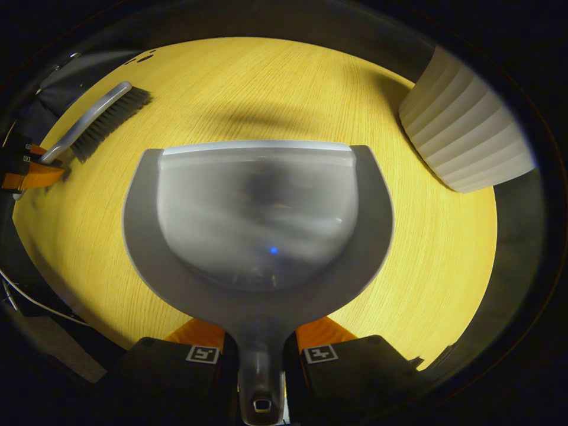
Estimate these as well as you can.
**Compute the depth of the spot at pixel (318, 270) in camera coordinates. Answer in centimetres. Roughly is fine. Number only.**
15

**Compute the depth of the spot at pixel (126, 145) in camera coordinates. Answer in centimetres. Roughly is fine. Number only.**
17

**Compute the depth of the grey dustpan @ (258, 225) in camera coordinates. Answer in centimetres. Roughly is fine. Number only.**
16

**Compute the depth of the spot at pixel (251, 123) in camera coordinates. Answer in centimetres. Roughly is fine. Number only.**
19

**Compute the depth of the spot at pixel (223, 351) in camera coordinates. Answer in centimetres. Roughly is fine. Number only.**
6

**Compute the depth of the spot at pixel (357, 89) in camera coordinates. Answer in centimetres. Roughly is fine. Number only.**
22

**How far off is the spot at pixel (238, 116) from whoever took this picture (centimetres)? Roughly is fine. Number only.**
19

